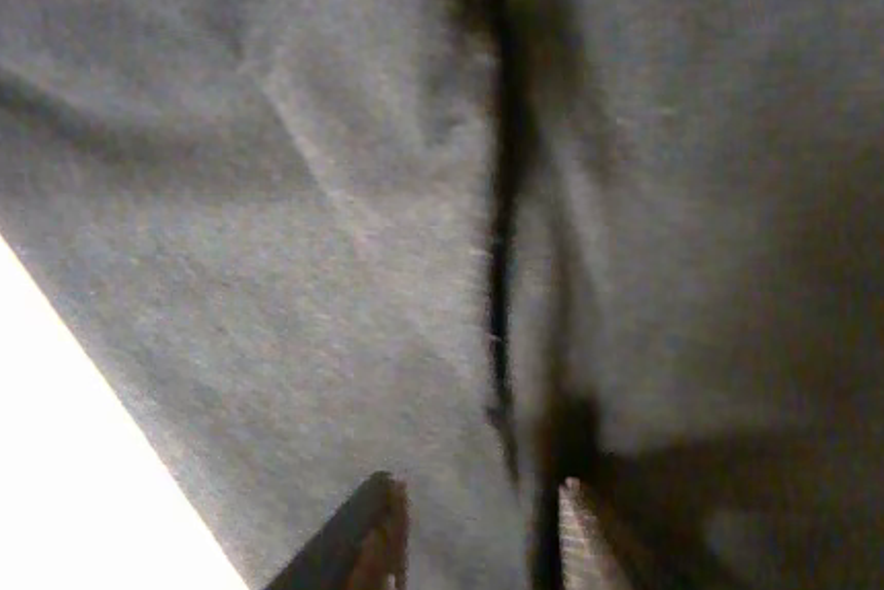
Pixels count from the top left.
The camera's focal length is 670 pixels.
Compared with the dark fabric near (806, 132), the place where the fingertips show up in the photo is lower.
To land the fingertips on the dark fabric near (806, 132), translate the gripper 1.6 inches right, 2.0 inches up and 0.5 inches forward.
